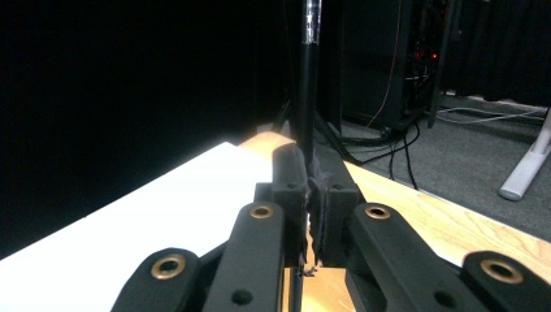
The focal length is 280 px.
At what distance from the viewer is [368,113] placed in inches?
62.86

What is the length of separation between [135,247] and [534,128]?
6.408 feet

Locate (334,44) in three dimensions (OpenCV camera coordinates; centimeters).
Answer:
(30.4, -56.5, 143.7)

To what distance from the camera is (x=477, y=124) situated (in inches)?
63.17

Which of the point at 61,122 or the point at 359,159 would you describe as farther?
the point at 359,159

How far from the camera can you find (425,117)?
1724mm

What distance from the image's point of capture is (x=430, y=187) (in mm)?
1254

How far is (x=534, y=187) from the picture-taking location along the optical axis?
1.161 metres

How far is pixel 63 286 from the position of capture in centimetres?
30.7

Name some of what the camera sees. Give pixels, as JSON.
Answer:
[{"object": "thin black pen", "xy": [308, 91]}]

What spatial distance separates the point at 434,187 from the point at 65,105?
1340 millimetres

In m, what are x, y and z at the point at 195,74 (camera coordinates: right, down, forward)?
(-0.229, -0.234, 0.815)

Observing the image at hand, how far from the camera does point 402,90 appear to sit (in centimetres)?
141.3

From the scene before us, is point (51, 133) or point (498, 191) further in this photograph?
point (498, 191)

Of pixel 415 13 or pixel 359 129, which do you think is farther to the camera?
pixel 359 129

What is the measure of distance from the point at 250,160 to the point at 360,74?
1239 mm

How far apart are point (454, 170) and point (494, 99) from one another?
0.811 metres

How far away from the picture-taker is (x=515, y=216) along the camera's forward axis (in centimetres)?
106.4
